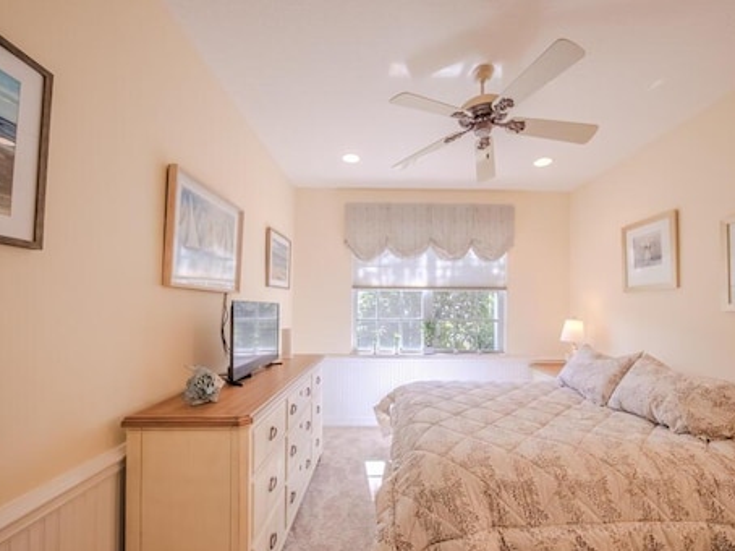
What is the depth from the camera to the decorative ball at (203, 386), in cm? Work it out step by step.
Edge pixels: (208, 368), (192, 405)
Physical span across the line of sight: about 17.4 cm
Span in pixels = sqrt((208 - 192)^2 + (405 - 368)^2) = 40 px
Focal length: about 360 px
Depth = focal length * physical span / span in pixels = 360 * 17.4 / 40 = 156.6 cm
